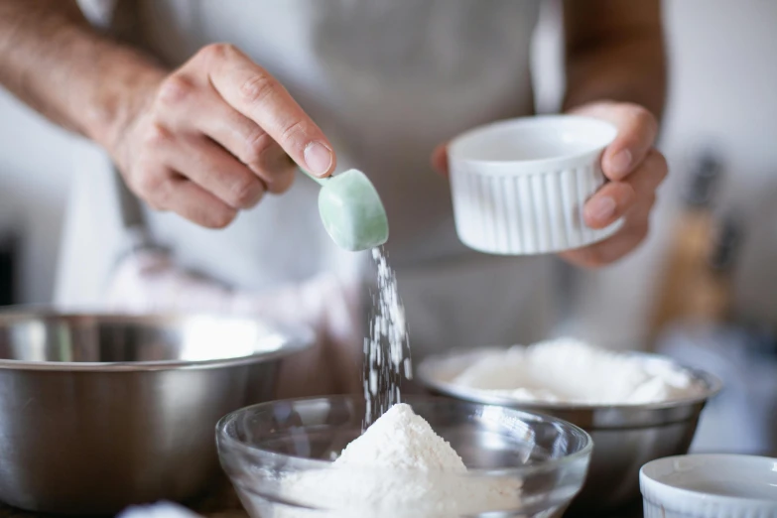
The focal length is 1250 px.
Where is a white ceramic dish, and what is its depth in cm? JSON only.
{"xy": [529, 183], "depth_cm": 71.7}
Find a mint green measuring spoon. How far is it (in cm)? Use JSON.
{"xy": [351, 210], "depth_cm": 63.6}
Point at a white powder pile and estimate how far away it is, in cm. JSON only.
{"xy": [578, 376], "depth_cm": 76.7}
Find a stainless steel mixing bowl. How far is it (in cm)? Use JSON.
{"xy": [602, 423], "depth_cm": 67.3}
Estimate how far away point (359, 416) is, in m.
0.677
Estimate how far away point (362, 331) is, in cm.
89.5
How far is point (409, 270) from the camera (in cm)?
94.5
